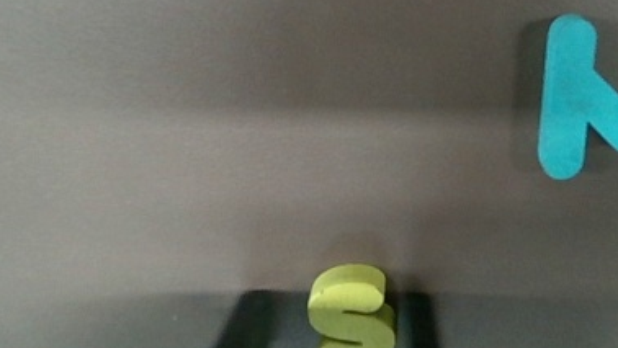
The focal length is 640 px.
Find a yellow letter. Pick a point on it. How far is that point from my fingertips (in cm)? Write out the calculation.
Where the fingertips would meet: pixel (331, 331), depth ≈ 16.4 cm
Yellow letter: pixel (350, 312), depth ≈ 14.6 cm
Ahead = object depth − fingertip depth = 14.6 − 16.4 = -1.8 cm
Right of the fingertips ≈ 0.6 cm
Down from the fingertips ≈ -1.1 cm
Straight-line distance = √(ahead² + right² + down²) = √((-1.8)² + 0.6² + (-1.1)²) = 2.2 cm
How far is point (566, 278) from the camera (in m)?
0.148
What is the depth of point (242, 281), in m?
0.151
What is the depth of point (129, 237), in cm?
14.8
